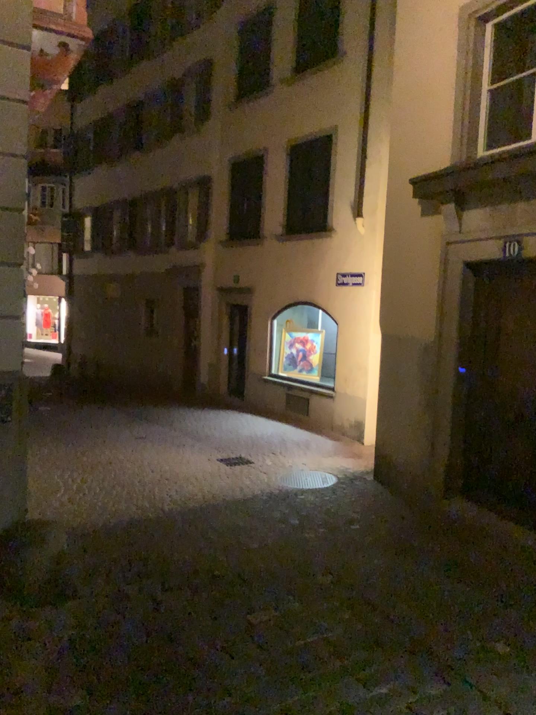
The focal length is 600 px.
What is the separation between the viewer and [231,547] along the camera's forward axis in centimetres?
450

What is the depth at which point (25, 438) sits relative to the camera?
3.63m

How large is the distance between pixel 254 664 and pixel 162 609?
81 cm

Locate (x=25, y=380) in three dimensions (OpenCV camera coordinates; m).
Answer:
(-1.49, 0.19, 3.68)

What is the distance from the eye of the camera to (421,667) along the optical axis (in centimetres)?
293

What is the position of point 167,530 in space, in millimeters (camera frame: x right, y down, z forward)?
(-801, 1457, 4809)

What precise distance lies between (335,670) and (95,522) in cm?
271

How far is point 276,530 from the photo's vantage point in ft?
15.9

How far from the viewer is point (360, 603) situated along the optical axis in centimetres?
360

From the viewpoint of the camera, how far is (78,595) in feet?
12.0

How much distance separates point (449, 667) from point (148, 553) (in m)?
2.27

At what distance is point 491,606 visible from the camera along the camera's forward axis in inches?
142

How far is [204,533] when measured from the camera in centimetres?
478

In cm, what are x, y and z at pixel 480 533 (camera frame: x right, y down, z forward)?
(172, 148, 482)

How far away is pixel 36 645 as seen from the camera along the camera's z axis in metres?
3.02
